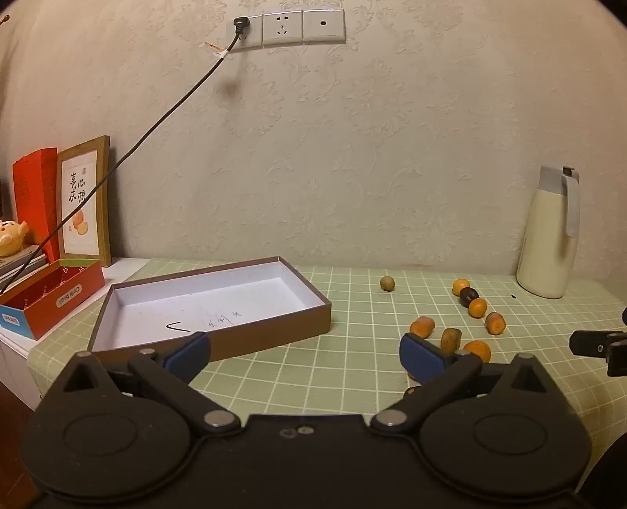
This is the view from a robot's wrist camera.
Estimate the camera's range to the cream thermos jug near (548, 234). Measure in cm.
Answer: 42.4 centimetres
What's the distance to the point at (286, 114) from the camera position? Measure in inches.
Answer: 21.4 inches
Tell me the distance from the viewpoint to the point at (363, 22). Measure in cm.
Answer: 44.4 centimetres
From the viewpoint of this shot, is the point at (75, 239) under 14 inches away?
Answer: No
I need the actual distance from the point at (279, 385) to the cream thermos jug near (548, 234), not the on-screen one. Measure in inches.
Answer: 21.7 inches
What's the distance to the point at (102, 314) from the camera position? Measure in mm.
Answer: 363 millimetres
